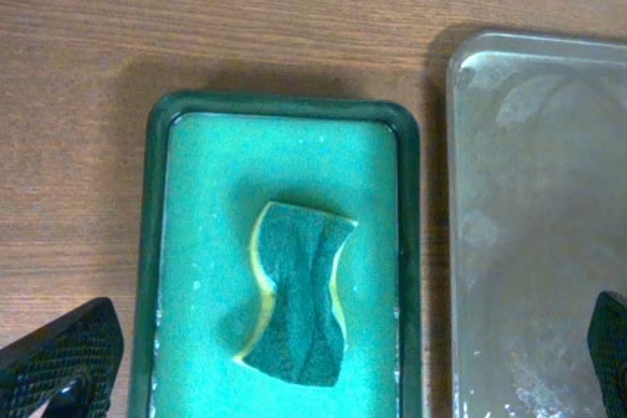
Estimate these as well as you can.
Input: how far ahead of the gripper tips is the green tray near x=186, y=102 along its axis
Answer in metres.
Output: 0.252
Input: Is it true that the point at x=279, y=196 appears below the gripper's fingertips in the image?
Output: no
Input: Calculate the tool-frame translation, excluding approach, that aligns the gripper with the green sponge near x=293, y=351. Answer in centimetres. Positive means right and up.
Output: (-4.3, -18.5)
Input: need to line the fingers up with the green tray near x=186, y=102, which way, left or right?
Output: left
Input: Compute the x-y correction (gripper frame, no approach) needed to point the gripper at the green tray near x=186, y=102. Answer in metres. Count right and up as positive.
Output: (-0.124, -0.044)
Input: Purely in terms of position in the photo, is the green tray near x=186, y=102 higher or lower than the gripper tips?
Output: higher
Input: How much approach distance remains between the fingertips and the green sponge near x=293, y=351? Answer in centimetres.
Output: 15.6
